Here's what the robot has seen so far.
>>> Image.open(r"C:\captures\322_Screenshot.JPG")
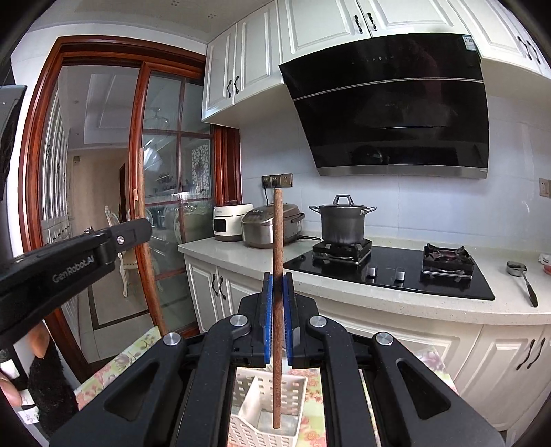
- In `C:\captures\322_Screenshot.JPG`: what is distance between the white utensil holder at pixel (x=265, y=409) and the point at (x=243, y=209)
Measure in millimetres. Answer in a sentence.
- From the white utensil holder at pixel (x=265, y=409) to the point at (x=243, y=209) it is 1130 millimetres.
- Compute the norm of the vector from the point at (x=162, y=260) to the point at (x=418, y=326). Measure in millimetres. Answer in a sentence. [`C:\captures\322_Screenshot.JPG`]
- Taking depth into account, the point at (x=162, y=260) and the point at (x=418, y=326) are 1492 millimetres apart.
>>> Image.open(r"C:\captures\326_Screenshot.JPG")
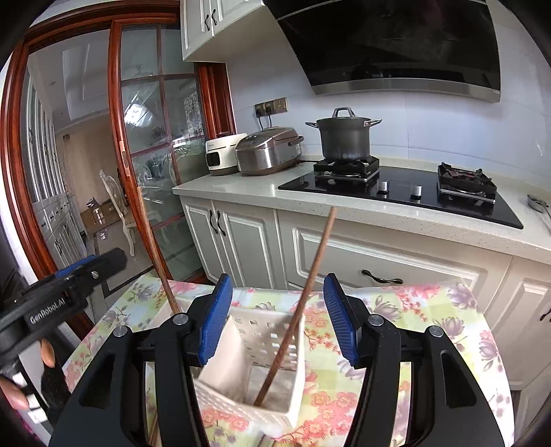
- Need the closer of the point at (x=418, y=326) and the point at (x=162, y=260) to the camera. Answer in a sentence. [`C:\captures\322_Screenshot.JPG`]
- Weighing the point at (x=418, y=326) against the point at (x=162, y=260) for camera distance, the nearer is the point at (x=418, y=326).
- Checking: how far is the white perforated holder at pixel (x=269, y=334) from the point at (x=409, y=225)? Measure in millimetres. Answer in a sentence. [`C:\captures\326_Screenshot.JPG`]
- The distance from the white perforated holder at pixel (x=269, y=334) to the point at (x=409, y=225) is 403 millimetres.
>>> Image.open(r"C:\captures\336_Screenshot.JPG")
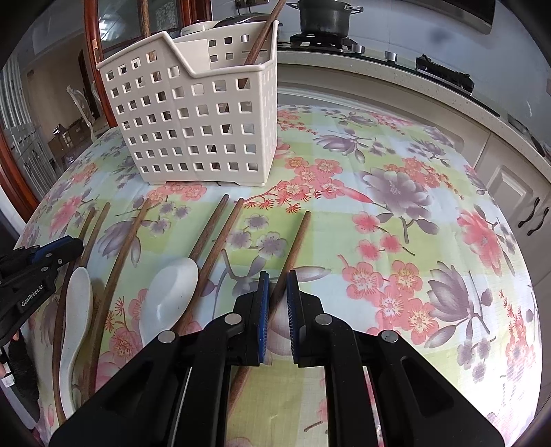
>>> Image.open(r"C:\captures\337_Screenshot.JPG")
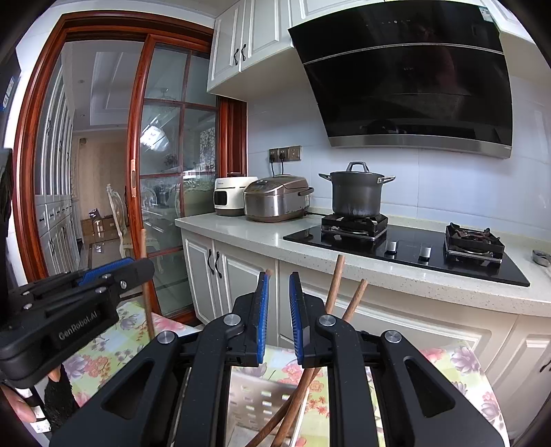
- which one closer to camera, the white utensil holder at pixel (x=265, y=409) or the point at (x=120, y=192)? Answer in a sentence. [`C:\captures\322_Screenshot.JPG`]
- From the camera's viewpoint, the closer of the white utensil holder at pixel (x=265, y=409) and the point at (x=120, y=192) is the white utensil holder at pixel (x=265, y=409).
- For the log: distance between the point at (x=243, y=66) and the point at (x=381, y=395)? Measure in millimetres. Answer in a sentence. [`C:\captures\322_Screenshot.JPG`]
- In the real scene, the point at (x=243, y=66) and the point at (x=381, y=395) are separated by 1409 millimetres, point to point.
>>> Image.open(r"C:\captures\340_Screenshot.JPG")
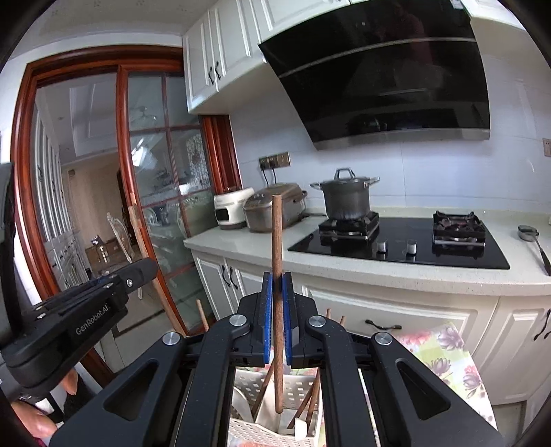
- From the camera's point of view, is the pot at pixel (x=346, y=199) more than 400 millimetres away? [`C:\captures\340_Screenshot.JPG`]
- Yes.
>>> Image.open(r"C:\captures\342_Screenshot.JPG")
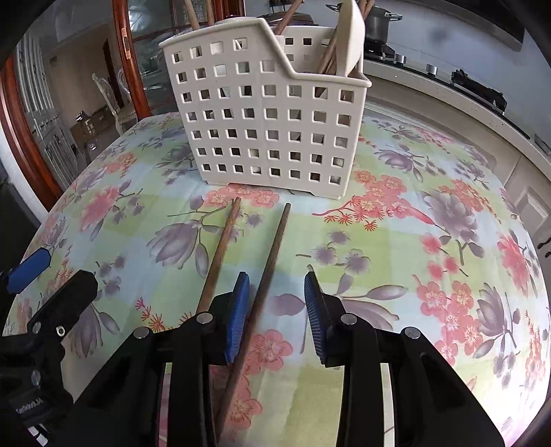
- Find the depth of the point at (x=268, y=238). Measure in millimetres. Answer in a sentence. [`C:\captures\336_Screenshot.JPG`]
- The distance between the lens and the point at (x=268, y=238) is 157 millimetres.
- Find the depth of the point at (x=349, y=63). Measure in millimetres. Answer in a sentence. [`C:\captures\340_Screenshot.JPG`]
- The photo places the point at (x=349, y=63) at a depth of 625 millimetres.
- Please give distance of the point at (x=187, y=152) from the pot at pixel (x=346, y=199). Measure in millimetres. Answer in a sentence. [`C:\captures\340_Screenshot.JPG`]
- Taking depth into account, the point at (x=187, y=152) and the pot at pixel (x=346, y=199) are 1209 millimetres apart.
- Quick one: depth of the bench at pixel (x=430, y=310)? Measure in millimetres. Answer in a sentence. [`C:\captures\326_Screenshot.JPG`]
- The bench at pixel (x=430, y=310) sits 287 millimetres from the camera.
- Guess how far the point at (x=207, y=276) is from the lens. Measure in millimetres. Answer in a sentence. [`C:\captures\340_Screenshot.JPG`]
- From where the picture was taken, the point at (x=207, y=276) is about 1248 millimetres away.
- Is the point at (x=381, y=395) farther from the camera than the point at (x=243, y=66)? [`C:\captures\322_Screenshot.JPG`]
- No.
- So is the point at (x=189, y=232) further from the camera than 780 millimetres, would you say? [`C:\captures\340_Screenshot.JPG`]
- Yes.
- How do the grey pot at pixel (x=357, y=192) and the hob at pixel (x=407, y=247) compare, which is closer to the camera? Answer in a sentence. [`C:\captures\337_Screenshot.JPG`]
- Comparing how far the grey pot at pixel (x=357, y=192) and the hob at pixel (x=407, y=247) are from the camera, the nearer is the hob.
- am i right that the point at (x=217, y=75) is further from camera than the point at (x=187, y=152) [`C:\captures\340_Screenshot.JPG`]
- No.
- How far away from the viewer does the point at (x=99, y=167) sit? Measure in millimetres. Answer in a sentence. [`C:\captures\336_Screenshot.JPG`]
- Judging by eye, the point at (x=99, y=167) is 256 millimetres from the camera.
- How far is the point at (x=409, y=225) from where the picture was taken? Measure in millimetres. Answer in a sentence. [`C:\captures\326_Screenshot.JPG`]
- From the lens, the point at (x=409, y=225) is about 421 millimetres away.
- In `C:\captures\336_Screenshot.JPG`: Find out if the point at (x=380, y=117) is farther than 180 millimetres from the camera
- Yes.
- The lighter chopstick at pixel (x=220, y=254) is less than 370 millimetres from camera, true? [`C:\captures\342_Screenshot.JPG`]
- Yes.
